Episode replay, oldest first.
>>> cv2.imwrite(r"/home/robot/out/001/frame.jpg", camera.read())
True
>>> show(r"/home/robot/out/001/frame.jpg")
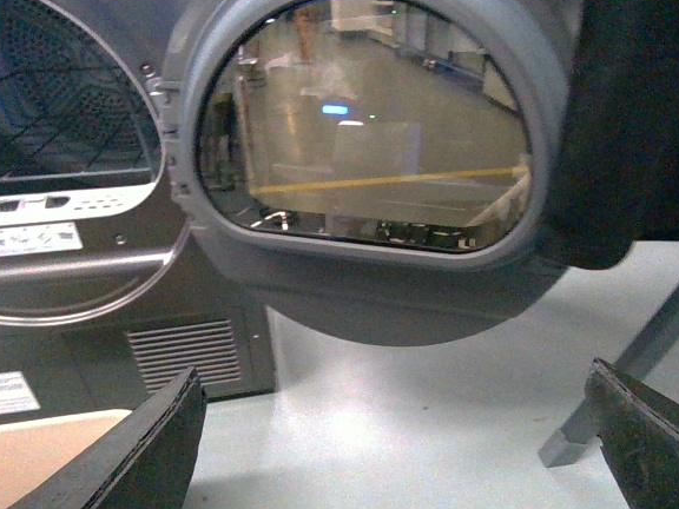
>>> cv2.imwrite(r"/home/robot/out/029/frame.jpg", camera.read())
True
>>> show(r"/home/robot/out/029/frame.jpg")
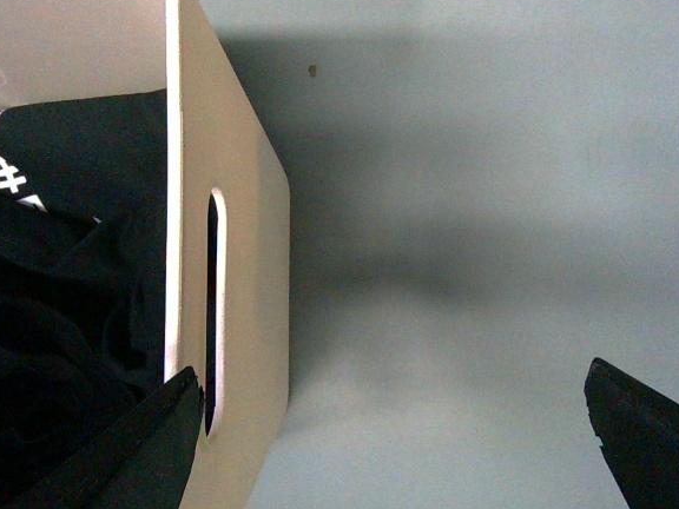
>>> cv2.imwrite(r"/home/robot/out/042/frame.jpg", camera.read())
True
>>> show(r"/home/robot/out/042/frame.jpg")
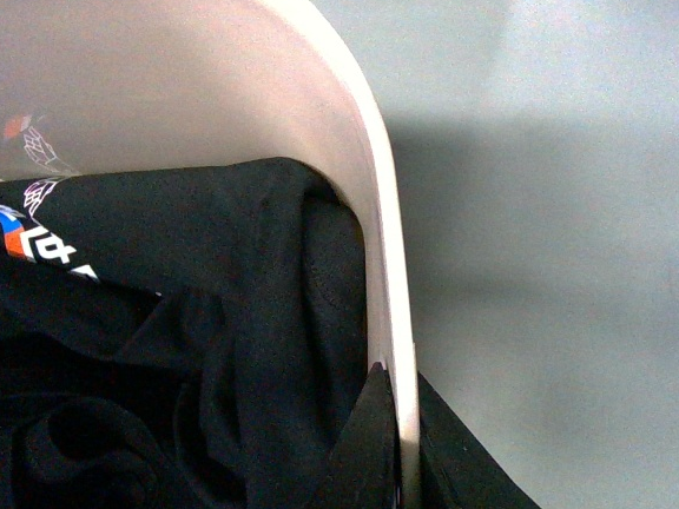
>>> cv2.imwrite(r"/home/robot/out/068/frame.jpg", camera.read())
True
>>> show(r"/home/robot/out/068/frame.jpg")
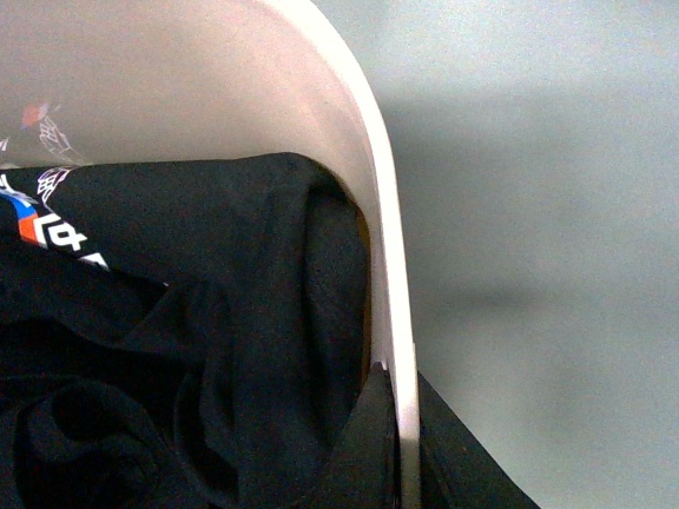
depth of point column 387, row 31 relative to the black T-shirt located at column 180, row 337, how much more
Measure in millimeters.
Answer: From the camera, point column 387, row 31 is more distant than the black T-shirt located at column 180, row 337 by 115 mm.
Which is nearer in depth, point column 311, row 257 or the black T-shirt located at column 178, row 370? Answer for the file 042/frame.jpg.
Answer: For point column 311, row 257 versus the black T-shirt located at column 178, row 370, closer to the camera is point column 311, row 257.
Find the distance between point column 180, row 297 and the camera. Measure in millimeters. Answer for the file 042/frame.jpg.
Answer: By my estimate, point column 180, row 297 is 214 mm from the camera.
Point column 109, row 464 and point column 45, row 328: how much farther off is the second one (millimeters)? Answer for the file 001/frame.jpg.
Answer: Compared with point column 109, row 464, point column 45, row 328 is farther from the lens by 591 mm.
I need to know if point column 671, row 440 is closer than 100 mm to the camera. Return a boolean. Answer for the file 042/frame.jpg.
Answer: False
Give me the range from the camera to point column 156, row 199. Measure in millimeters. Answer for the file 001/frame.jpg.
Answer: The range from the camera to point column 156, row 199 is 610 mm.
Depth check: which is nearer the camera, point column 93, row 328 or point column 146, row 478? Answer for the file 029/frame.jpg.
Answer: Of point column 146, row 478 and point column 93, row 328, the one nearer the lens is point column 146, row 478.
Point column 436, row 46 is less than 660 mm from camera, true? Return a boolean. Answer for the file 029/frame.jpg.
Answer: True
